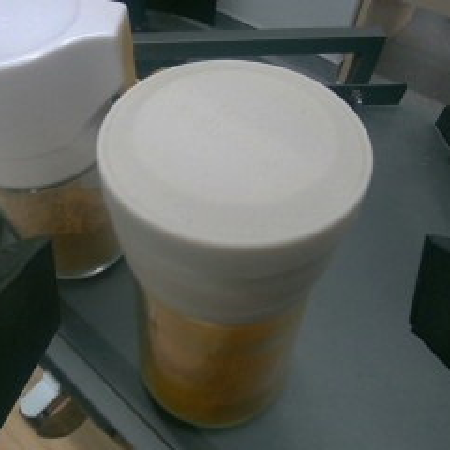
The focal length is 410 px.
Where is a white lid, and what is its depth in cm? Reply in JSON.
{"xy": [235, 147], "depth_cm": 7.6}
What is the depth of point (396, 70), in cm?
153.1
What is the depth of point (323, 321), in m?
0.191
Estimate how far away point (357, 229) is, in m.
0.222
